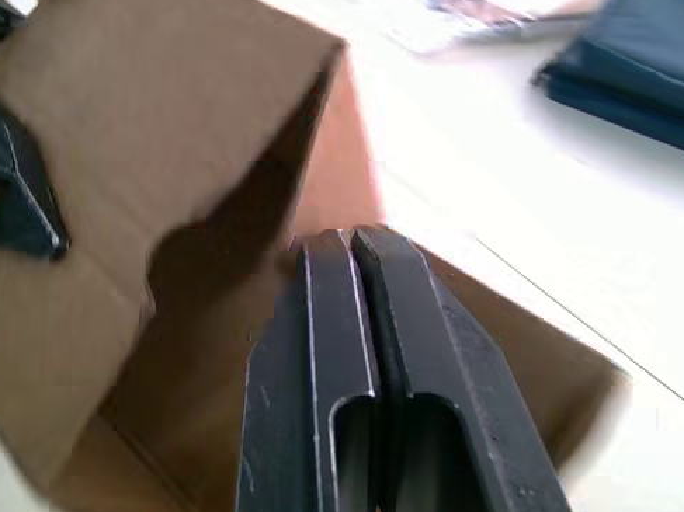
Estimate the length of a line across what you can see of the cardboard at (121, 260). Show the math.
Actual size ≈ 9.1 cm
Opposite edges: (19, 465), (252, 0)
Size in the image = sqrt((252 - 19)^2 + (465 - 0)^2) = 520 px
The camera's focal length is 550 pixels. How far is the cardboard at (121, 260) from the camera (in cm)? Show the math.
Distance = focal length * actual size / size in the image = 550 * 9.1 / 520 = 9.6 cm
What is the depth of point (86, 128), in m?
0.11
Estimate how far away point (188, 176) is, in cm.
9.4
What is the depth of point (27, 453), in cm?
9.4
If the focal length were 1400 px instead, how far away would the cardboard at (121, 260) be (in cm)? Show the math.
Distance = focal length * actual size / size in the image = 1400 * 9.1 / 520 = 24.5 cm
